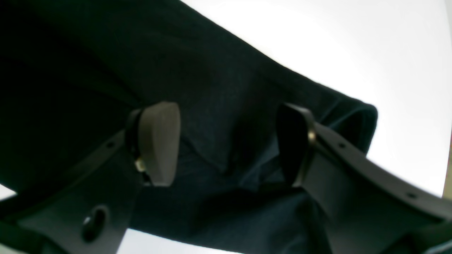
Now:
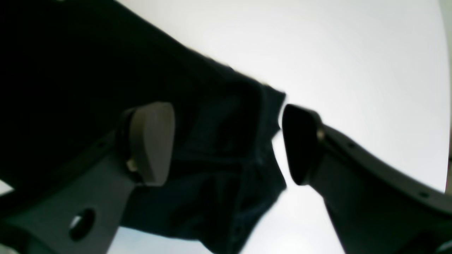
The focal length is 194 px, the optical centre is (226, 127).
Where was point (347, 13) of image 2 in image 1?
[367, 11]
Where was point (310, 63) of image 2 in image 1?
[325, 63]
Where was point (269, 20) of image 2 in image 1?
[285, 12]
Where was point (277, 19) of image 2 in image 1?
[294, 12]
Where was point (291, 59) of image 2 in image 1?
[306, 57]
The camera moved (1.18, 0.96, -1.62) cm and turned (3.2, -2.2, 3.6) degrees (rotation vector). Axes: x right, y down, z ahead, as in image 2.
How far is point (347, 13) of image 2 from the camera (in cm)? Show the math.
Match in image 1: (367, 11)
Lens distortion: small
With the camera's turn undone = (367, 11) rotated by (-3.2, 2.2, -3.6) degrees = (367, 14)
Shift in x = 367 - 347 = 20 px
Pixels from centre = 367 - 226 = 141 px
Depth = (focal length * move right - pixels from centre * move ahead) / shift = (194 * 1.18 - 141 * (-1.62)) / 20 = (228.92 - (-228.42)) / 20 = 457.34 / 20 = 22.9 cm
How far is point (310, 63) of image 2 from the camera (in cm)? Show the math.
Match in image 1: (325, 63)
Lens distortion: small
With the camera's turn undone = (325, 63) rotated by (-3.2, 2.2, -3.6) degrees = (329, 67)
Shift in x = 329 - 310 = 19 px
Pixels from centre = 329 - 226 = 103 px
Depth = (focal length * move right - pixels from centre * move ahead) / shift = (194 * 1.18 - 103 * (-1.62)) / 19 = (228.92 - (-166.86)) / 19 = 395.78 / 19 = 20.8 cm
